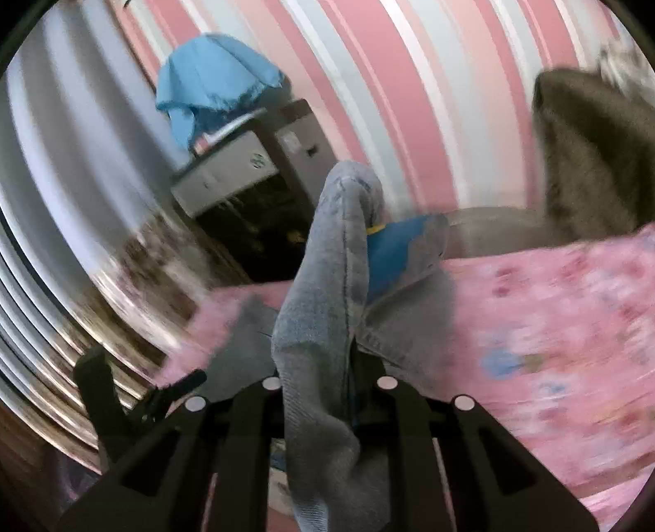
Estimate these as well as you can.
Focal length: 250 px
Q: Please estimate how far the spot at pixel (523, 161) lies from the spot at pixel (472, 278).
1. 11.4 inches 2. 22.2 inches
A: 2
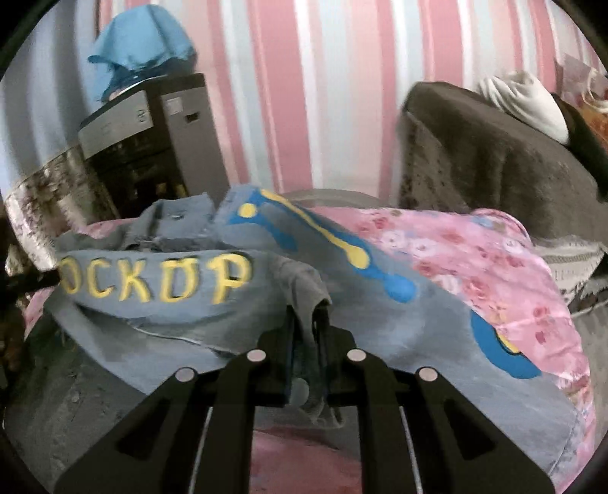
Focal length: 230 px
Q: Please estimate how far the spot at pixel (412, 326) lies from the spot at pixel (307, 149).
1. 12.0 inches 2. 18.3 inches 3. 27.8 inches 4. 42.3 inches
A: 3
